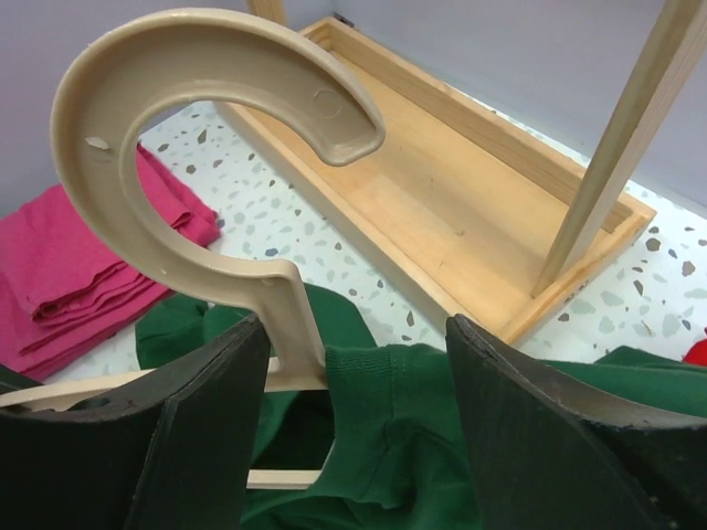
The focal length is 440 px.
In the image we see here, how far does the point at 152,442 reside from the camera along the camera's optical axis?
0.219ft

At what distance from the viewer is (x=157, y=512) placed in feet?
0.23

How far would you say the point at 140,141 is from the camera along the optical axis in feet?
2.20

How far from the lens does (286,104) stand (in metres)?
0.10

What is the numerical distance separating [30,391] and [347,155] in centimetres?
18.6

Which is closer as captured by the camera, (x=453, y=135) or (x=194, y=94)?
(x=194, y=94)

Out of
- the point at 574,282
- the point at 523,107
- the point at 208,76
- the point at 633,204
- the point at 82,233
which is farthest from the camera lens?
the point at 523,107

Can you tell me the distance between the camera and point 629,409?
0.227ft

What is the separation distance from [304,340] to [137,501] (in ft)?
0.27

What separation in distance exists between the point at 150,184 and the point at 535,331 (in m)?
0.49

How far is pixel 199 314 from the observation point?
15.53 inches

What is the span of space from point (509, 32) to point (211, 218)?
46.4 cm

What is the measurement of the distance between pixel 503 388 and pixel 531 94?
0.62 meters

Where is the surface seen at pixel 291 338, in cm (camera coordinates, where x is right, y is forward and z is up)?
(-2.4, 14.5, -2.2)

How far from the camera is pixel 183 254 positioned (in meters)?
0.12

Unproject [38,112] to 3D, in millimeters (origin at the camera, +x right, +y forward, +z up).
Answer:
(-448, 593, 221)

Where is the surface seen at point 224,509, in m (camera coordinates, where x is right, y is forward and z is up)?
(-0.032, 0.100, -0.055)

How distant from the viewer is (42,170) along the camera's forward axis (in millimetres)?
638

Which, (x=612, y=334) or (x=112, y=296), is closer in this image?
(x=612, y=334)

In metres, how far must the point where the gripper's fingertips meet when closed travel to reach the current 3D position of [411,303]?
0.33

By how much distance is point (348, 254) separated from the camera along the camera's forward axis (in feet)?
1.69

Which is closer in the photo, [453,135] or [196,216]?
[196,216]

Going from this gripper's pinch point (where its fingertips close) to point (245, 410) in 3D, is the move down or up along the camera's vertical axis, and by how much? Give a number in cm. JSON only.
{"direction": "down", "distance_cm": 2.0}

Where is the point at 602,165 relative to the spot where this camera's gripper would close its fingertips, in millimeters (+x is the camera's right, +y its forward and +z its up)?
(163, 141, 90)

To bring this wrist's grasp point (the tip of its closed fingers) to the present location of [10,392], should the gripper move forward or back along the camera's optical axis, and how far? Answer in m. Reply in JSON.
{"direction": "forward", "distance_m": 0.045}

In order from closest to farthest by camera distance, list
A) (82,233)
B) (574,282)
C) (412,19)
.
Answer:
(574,282) → (82,233) → (412,19)

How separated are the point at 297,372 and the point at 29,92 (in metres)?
0.65
